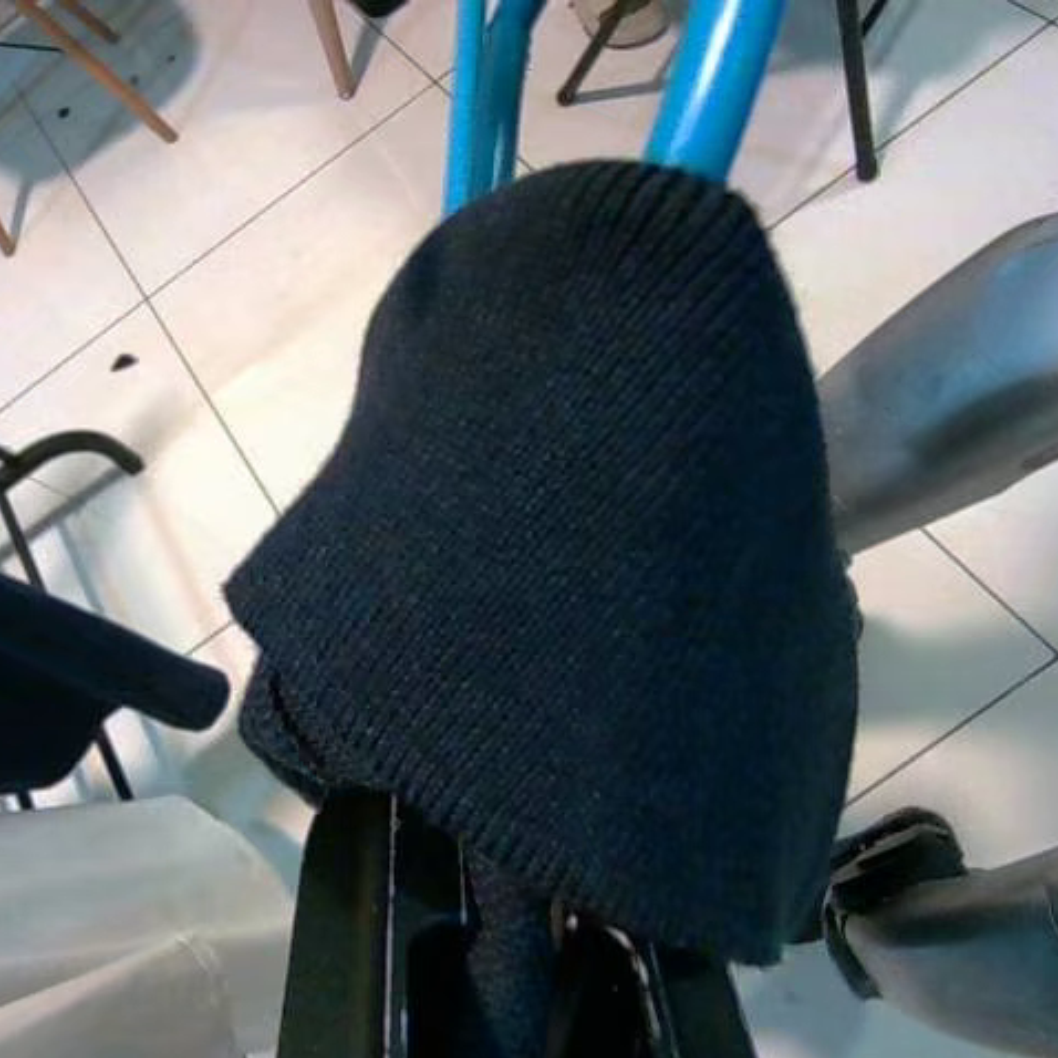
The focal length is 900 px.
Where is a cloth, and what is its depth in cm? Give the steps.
Pixel: (583, 556)
Edges: (461, 211), (597, 917)
Size in pixels = sqrt((597 - 461)^2 + (917 - 211)^2) = 719 px
Real size ≈ 5.9 cm
Depth = focal length * real size / size in pixels = 900 * 5.9 / 719 = 7.4 cm
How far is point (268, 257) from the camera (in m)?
1.300
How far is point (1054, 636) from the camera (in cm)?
81.2
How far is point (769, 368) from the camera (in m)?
0.073
